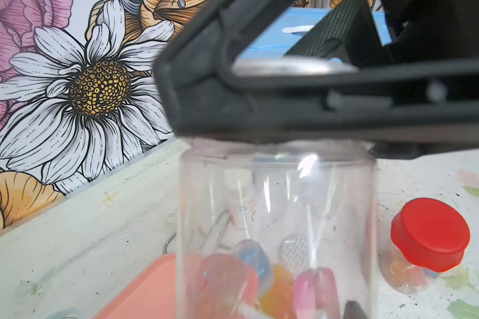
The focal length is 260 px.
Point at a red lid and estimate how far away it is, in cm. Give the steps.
Position in the image: (430, 233)
Edge pixels: (416, 265), (442, 202)
Apparent size = √((442 − 416)² + (265 − 202)²) = 68 px
Actual size ≈ 7.2 cm
Depth = focal length × actual size ÷ apparent size = 260 × 7.2 ÷ 68 = 27.5 cm
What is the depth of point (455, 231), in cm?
26.1
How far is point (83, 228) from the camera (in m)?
0.412
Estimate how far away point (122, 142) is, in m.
0.522
